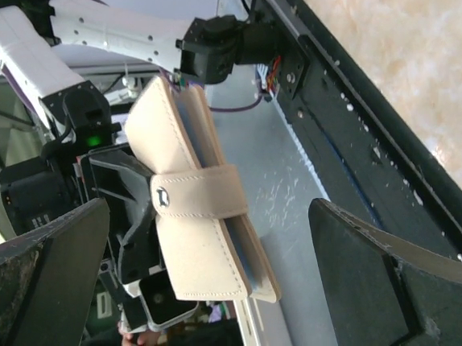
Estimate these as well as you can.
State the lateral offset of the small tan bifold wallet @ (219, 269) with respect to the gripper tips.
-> 0.4 cm right
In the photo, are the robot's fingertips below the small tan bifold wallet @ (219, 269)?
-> no
